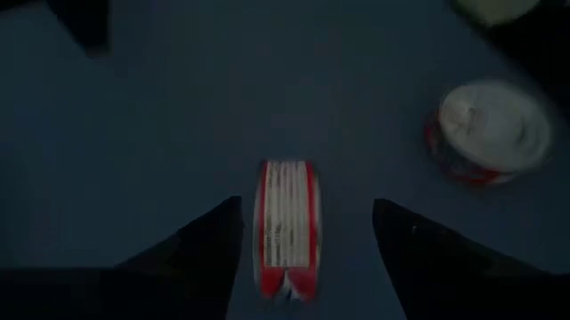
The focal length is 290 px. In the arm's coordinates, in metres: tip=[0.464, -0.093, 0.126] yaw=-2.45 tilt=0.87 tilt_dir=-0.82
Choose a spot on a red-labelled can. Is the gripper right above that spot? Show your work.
Red-labelled can: pixel (287, 226)
Where the gripper would land: (313, 238)
Gap right in the picture ~ -0.013 m
Gap up in the picture ~ 0.006 m
Picture right, in the arm's axes = (cos(yaw), sin(yaw)) = (cos(-2.45), sin(-2.45)) = (-0.770, -0.638)
Picture up, in the arm's axes = (-sin(yaw), cos(yaw)) = (0.638, -0.770)
Move = gap right * picture right + gap up * picture up = -0.013 * (-0.770, -0.638) + 0.006 * (0.638, -0.770) = (0.014, 0.004) m
Target = tip + move = (0.464, -0.093) + (0.014, 0.004) = (0.478, -0.089) m
Distance to move = sqrt(0.014**2 + 0.004**2) = 0.015 m
Lined up (within 0.02 m)? 0.015 < 0.02, so yes
